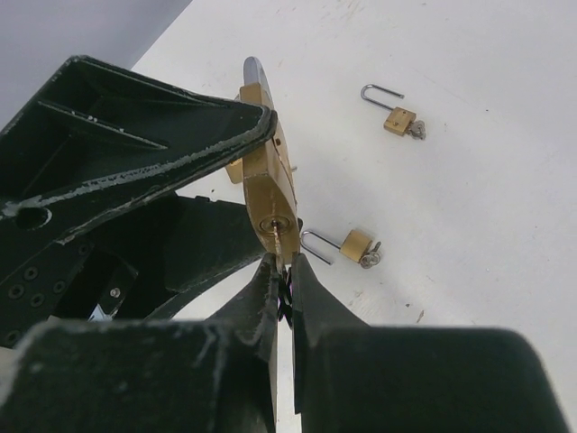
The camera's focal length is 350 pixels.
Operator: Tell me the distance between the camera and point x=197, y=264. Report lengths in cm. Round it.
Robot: 18 cm.
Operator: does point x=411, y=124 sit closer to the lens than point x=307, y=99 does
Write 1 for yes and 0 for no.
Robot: 1
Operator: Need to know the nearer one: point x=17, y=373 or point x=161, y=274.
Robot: Point x=17, y=373.
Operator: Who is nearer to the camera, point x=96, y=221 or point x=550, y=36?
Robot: Point x=96, y=221.
